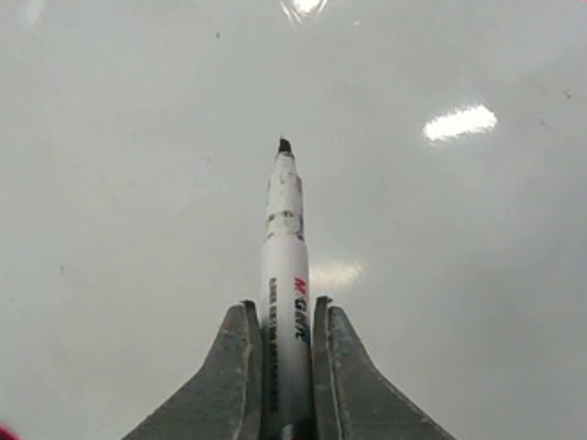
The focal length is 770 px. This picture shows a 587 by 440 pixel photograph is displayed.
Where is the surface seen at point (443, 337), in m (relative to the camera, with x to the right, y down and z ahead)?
(0.051, 0.040, 0.261)

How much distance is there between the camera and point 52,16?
0.970 feet

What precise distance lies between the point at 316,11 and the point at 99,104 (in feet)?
0.325

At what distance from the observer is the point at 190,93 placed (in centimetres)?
27.7

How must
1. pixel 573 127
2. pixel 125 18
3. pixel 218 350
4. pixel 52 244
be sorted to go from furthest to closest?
pixel 52 244 > pixel 125 18 > pixel 573 127 > pixel 218 350

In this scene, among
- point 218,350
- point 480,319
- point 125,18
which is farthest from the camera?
point 125,18

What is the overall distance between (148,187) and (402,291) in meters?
0.106

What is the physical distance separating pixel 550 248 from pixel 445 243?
3.3 cm

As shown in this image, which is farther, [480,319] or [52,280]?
[52,280]

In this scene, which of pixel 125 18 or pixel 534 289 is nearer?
pixel 534 289

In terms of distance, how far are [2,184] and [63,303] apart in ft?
0.191

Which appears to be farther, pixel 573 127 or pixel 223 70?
pixel 223 70

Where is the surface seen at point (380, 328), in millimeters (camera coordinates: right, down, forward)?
(31, 38, 271)

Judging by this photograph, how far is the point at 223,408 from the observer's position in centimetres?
9.0

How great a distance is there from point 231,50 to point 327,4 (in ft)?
0.129

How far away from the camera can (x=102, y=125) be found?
0.986 feet

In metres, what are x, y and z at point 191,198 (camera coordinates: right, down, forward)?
(-0.038, -0.008, 0.291)

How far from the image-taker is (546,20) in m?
0.217

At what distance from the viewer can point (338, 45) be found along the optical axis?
24.7cm

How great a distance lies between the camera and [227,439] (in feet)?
0.266

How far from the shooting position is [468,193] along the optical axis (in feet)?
0.794

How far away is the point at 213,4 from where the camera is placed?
0.263 meters

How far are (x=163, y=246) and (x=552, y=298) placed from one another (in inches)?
5.83
